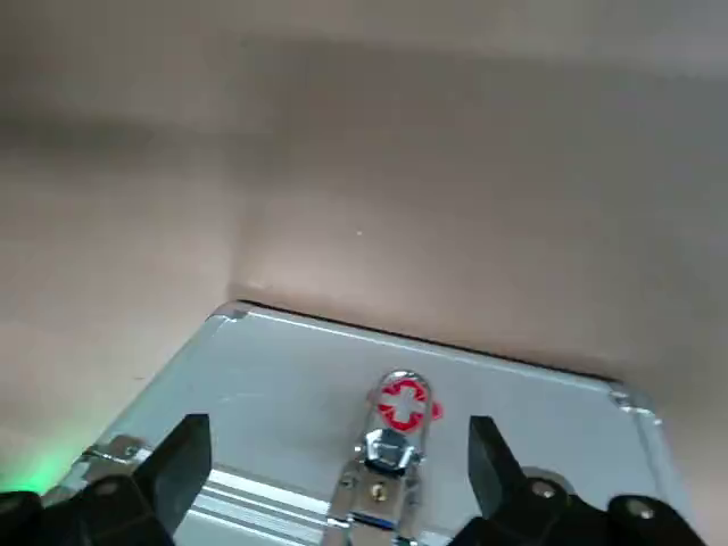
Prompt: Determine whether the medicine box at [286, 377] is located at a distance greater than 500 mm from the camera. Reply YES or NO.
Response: NO.

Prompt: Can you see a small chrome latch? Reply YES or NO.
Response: YES.

